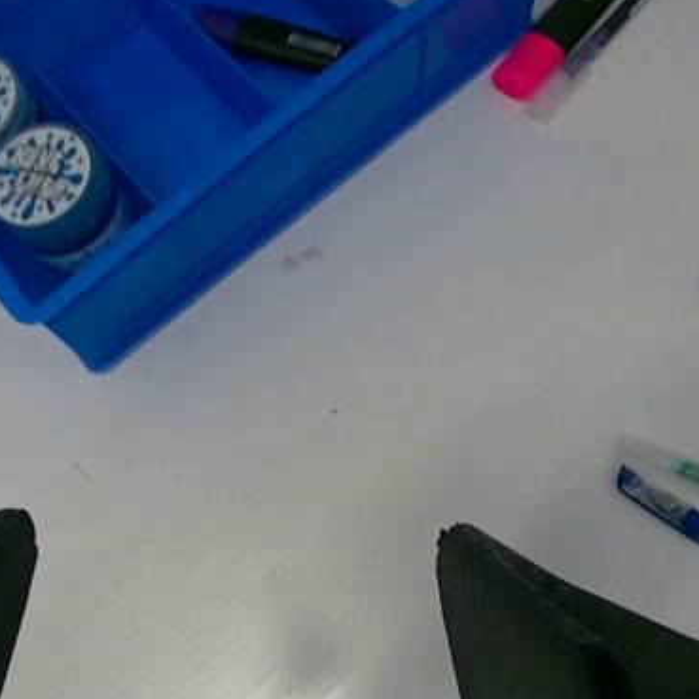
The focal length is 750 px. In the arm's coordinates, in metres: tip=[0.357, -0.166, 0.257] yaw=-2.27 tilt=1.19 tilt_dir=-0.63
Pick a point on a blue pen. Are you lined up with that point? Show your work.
Blue pen: pixel (660, 501)
Where the gripper would land, going straight down: (339, 622)
Gap right in the image ≈ 0.159 m
Gap up in the image ≈ 0.055 m
Image right, in the arm's axes = (cos(yaw), sin(yaw)) = (cos(-2.27), sin(-2.27)) = (-0.644, -0.765)
Image up, in the arm's axes = (-sin(yaw), cos(yaw)) = (0.765, -0.644)
Move = gap right × image right + gap up × image up = 0.159 × (-0.644, -0.765) + 0.055 × (0.765, -0.644) = (-0.060, -0.157) m
Goal = tip + move = (0.357, -0.166) + (-0.060, -0.157) = (0.297, -0.323) m
Distance to move = √((-0.060)² + (-0.157)²) = 0.168 m
Lined up (within 0.02 m)? 0.168 ≥ 0.02, so no
